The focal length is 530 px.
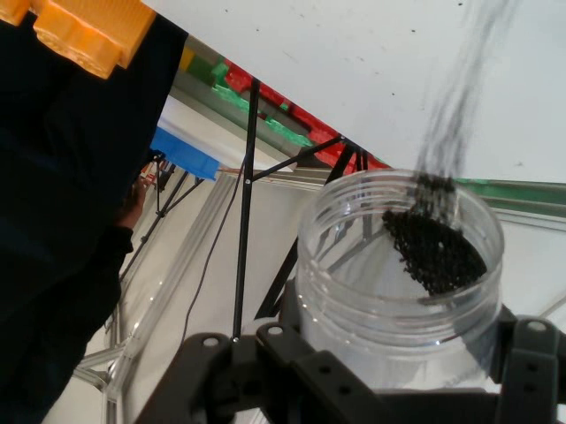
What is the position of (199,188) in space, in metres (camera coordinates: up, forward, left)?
(0.156, 3.259, 0.504)

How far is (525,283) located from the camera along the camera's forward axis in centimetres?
80.7

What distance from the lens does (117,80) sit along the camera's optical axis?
907 mm

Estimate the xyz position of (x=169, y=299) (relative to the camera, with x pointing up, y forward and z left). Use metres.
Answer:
(-0.457, 2.844, 0.598)

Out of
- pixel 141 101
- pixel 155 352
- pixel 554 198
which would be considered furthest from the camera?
pixel 155 352

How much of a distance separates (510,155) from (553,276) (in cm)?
29.1

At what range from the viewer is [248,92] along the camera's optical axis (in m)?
1.079

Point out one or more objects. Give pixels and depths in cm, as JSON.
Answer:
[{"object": "thin dark stream", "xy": [460, 98], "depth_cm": 50.3}]

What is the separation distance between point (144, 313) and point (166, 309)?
27.4 centimetres

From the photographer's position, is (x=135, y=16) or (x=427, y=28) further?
(x=135, y=16)

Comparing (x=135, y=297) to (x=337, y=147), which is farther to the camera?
(x=135, y=297)

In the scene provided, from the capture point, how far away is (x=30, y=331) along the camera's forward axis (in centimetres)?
88.9

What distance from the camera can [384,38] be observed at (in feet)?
1.543

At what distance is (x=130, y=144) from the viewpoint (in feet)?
3.140

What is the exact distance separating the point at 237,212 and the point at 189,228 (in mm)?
667

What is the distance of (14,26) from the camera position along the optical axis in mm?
845

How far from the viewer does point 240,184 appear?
2.610 metres

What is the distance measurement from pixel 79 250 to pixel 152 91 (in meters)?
0.307
